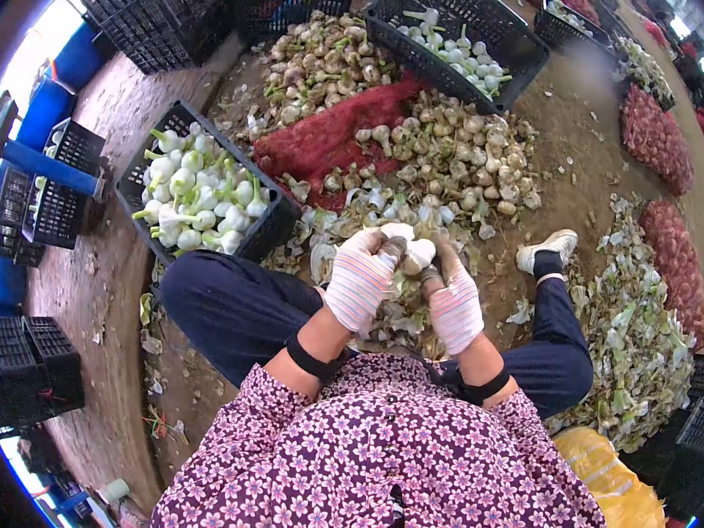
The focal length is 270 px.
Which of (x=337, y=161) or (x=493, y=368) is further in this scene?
(x=337, y=161)

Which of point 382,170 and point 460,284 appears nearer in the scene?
point 460,284

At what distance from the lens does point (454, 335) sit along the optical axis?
315 mm

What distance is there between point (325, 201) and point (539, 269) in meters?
0.624

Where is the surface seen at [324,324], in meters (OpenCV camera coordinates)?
(-0.033, 0.071, 0.311)

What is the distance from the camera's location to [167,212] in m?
0.481

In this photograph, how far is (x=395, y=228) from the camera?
33.6cm

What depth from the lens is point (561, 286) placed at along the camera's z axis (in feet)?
1.749

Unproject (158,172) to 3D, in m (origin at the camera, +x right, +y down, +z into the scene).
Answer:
(-0.453, -0.208, 0.485)

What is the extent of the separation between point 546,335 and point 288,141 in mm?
816

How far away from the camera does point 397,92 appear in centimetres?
64.5

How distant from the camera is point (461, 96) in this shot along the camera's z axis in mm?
631

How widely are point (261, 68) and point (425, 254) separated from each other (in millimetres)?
940

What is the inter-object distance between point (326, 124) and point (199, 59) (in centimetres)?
69.5

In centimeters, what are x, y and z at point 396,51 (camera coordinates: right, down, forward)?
(11.3, -59.9, 58.4)

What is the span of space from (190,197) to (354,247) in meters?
0.443

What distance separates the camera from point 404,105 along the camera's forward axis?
0.706 metres

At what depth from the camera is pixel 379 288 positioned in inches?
12.13

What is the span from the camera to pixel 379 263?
0.312 meters

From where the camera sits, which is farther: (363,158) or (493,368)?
(363,158)

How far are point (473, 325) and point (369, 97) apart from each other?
0.629 meters
